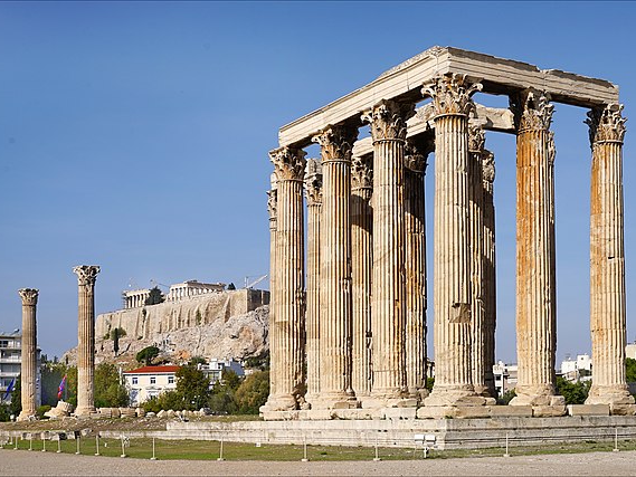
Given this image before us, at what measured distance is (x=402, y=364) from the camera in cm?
4673

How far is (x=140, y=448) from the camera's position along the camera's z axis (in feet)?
161

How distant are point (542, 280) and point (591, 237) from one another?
4869 mm

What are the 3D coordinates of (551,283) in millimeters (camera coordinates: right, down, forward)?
(9155, 1752, 44152)

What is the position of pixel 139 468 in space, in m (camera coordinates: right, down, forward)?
(-5.37, 6.91, 33.92)

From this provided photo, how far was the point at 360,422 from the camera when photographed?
43.5m

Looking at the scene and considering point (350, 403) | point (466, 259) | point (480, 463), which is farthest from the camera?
point (350, 403)

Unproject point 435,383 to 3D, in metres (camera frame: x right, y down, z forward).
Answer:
(4.36, 5.40, 41.87)

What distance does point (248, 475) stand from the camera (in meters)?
29.6

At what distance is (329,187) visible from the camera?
170ft

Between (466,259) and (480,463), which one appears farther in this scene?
(466,259)

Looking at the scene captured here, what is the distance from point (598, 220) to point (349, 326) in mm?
12251

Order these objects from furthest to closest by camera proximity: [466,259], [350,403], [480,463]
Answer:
[350,403], [466,259], [480,463]

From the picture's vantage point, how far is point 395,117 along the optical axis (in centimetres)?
4770

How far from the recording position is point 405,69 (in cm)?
4607

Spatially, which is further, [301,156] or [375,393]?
[301,156]

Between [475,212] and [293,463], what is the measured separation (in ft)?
60.3

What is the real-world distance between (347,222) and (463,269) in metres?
10.6

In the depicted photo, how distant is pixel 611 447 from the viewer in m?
38.5

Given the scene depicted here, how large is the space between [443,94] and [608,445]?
47.1 ft

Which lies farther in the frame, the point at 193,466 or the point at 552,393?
the point at 552,393

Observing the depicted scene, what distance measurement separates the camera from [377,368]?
154ft

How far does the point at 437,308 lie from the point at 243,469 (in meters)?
12.9
